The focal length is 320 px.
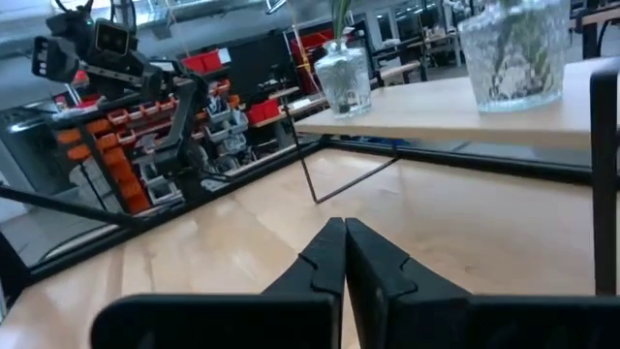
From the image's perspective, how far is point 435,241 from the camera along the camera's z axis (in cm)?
35.8

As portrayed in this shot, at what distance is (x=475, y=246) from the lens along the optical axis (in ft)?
1.082

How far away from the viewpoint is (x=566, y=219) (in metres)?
0.324

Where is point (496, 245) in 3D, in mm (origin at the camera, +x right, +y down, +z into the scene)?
(192, 72, 322)

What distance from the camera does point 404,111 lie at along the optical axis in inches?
13.51

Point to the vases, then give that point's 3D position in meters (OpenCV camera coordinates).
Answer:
(511, 48), at (0.146, -0.093, 0.226)

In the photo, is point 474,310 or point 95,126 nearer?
point 474,310

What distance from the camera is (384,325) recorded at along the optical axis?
0.210ft

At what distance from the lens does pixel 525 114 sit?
0.729 feet

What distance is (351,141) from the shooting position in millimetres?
810

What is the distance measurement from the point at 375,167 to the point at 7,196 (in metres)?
0.693

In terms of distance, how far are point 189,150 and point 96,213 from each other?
22.9 cm

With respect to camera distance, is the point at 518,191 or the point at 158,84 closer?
the point at 518,191

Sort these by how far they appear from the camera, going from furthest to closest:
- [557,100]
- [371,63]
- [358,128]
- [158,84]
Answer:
1. [371,63]
2. [158,84]
3. [358,128]
4. [557,100]

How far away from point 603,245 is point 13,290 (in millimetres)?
854

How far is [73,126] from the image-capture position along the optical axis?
2286 mm

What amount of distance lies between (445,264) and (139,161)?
234.4cm

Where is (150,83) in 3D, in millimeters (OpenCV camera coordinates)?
(-272, -156, 525)
